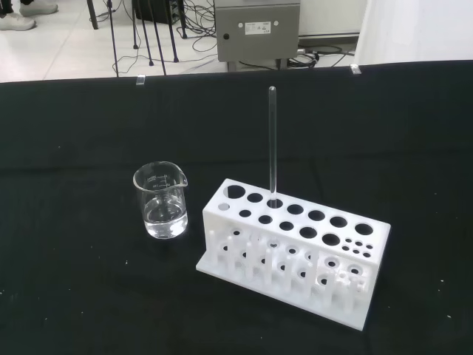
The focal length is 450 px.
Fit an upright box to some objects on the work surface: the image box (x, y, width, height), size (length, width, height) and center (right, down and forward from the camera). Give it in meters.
- white test tube rack: [197, 179, 193, 151]; [0.226, 0.096, 0.092]; [0.068, 0.094, 0.590] m
- clear glass beaker: [133, 161, 55, 78]; [0.070, 0.068, 0.099]; [-0.107, 0.035, 0.663] m

